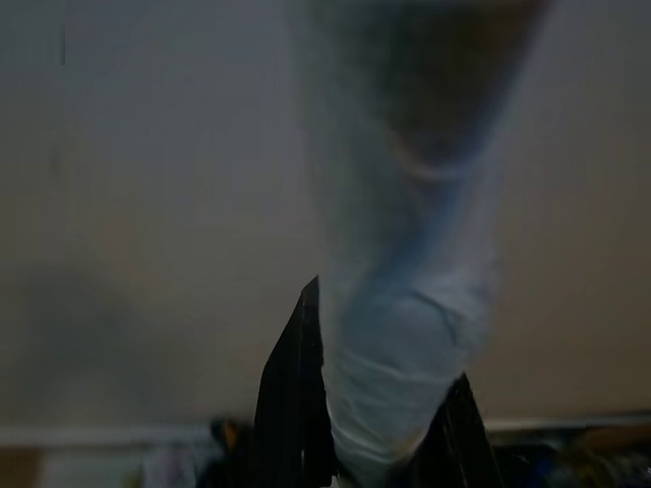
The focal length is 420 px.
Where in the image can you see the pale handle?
[407, 337]

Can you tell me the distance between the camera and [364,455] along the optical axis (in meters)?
0.07

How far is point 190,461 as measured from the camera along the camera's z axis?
2.428 feet

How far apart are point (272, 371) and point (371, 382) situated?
2.1cm

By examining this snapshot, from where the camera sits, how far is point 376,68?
0.146ft

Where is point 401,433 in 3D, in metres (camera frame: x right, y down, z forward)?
(0.011, 0.030, 0.064)

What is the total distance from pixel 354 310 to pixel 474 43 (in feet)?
0.12

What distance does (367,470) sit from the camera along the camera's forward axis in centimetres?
6.7

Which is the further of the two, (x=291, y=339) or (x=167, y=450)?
(x=167, y=450)

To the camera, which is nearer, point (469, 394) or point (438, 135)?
point (438, 135)

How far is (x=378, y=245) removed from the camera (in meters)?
0.06

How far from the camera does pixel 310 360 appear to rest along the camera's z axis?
7.4 cm

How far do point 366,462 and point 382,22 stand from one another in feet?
0.21

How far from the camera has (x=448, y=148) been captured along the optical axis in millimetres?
48

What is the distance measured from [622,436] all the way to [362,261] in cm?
104.1

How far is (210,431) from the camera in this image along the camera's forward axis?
70.9cm

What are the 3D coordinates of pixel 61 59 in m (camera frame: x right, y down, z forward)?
(-0.171, -0.117, 0.262)

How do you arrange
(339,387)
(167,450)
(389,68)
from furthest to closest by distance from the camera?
(167,450), (339,387), (389,68)
